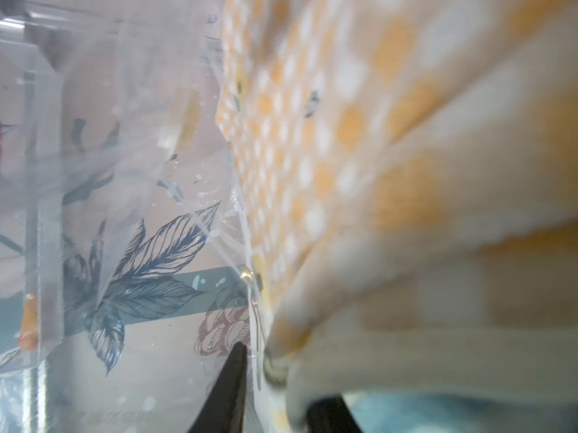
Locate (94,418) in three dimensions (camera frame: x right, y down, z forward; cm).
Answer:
(-36.8, 35.5, 43.2)

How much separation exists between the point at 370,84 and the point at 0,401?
68.7cm

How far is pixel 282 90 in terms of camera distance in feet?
0.50

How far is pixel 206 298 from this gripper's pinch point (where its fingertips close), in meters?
0.48

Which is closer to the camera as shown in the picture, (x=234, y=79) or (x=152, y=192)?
(x=234, y=79)

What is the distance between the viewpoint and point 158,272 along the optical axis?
487 mm

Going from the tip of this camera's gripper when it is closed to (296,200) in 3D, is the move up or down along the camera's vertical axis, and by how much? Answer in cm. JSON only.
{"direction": "up", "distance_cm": 5.7}

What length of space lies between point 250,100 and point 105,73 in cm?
46.6

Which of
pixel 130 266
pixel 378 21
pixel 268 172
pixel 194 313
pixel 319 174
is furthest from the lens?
pixel 194 313

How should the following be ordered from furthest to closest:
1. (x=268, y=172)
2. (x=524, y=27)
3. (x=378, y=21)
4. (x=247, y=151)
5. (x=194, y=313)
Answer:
1. (x=194, y=313)
2. (x=247, y=151)
3. (x=268, y=172)
4. (x=378, y=21)
5. (x=524, y=27)

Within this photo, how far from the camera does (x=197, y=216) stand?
0.52 m

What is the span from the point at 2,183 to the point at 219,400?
1.958 feet

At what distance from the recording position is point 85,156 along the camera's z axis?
44.5 centimetres

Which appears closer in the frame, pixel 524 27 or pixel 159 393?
pixel 524 27

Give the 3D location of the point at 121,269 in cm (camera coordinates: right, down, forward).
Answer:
(-33.6, 9.9, 46.1)

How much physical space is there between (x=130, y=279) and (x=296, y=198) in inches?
19.23

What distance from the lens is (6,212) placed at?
39.0 cm

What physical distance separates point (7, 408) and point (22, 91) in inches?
20.53

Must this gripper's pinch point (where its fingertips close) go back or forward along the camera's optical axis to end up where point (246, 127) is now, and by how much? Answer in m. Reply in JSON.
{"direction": "forward", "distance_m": 0.133}

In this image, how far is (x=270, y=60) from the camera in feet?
0.54

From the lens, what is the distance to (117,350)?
0.45m

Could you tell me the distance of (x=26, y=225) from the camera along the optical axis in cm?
37.5

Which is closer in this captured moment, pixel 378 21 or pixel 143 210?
pixel 378 21

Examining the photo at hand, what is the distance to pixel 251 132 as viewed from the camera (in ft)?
0.69

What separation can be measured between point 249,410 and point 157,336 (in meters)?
0.24

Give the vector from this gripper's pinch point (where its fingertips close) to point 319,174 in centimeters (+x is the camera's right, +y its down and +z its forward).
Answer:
(2.0, -6.6, 0.8)

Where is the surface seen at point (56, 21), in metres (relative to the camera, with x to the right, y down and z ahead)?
(-0.428, -0.335, 0.408)
